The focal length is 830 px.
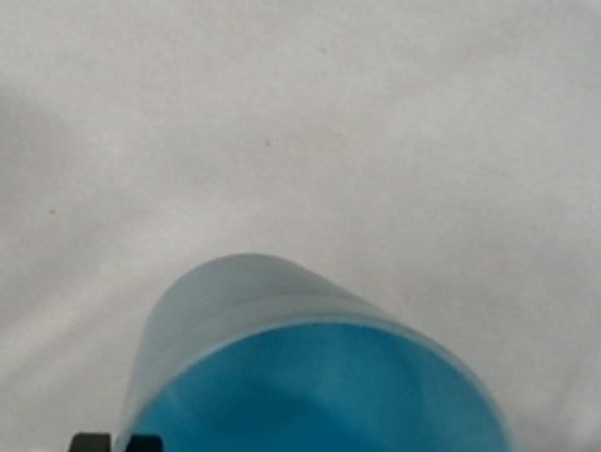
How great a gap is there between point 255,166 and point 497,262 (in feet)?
0.424

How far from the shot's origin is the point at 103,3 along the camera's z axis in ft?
1.135

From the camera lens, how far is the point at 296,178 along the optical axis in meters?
0.387

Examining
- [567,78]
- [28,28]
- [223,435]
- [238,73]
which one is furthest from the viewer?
[567,78]

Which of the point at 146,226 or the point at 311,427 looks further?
the point at 146,226

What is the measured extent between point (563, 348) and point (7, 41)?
30.9 centimetres

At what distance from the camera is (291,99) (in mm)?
377

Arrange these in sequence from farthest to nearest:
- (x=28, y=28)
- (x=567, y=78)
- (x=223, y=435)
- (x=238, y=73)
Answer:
(x=567, y=78) → (x=238, y=73) → (x=28, y=28) → (x=223, y=435)

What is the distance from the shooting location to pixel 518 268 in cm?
42.5

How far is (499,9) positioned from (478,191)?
0.276 feet

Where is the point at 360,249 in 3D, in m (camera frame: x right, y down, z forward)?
(0.027, 0.011, 0.404)

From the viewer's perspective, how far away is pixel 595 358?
1.471ft

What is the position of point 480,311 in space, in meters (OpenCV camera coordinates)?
(0.086, 0.041, 0.427)

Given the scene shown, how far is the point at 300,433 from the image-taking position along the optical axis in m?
0.232

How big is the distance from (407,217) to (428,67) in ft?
0.231

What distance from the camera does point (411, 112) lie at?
1.282 ft

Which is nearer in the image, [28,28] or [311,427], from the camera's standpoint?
[311,427]

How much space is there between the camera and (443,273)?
0.417m

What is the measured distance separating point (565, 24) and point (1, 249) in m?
0.277

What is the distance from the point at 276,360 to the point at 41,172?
0.177 metres

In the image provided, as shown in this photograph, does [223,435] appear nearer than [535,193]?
Yes

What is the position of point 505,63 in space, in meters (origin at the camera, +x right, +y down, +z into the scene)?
(0.092, -0.075, 0.394)

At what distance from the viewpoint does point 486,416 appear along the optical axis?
0.178 meters
